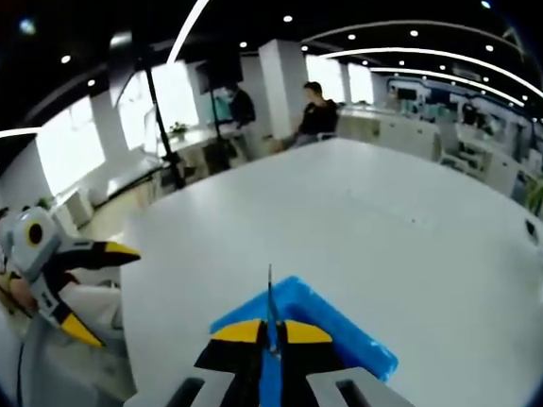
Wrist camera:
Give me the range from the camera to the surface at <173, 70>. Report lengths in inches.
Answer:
118.4 inches
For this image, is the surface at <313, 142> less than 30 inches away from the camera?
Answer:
no
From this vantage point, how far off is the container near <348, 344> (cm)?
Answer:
16.8 centimeters
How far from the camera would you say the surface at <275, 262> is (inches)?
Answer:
13.1 inches
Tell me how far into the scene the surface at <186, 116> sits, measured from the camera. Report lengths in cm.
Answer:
355.0 centimeters
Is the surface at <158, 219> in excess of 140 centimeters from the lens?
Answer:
no
